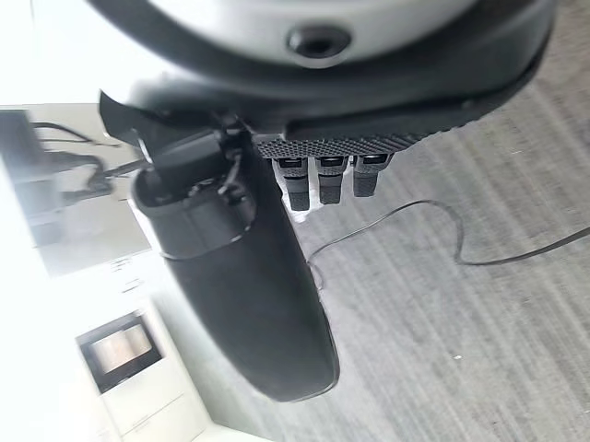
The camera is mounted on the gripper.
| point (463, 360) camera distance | 28 inches |
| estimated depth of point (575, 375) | 22 inches |
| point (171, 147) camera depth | 2 inches |
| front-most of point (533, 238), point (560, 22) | point (560, 22) |
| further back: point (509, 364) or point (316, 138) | point (509, 364) |
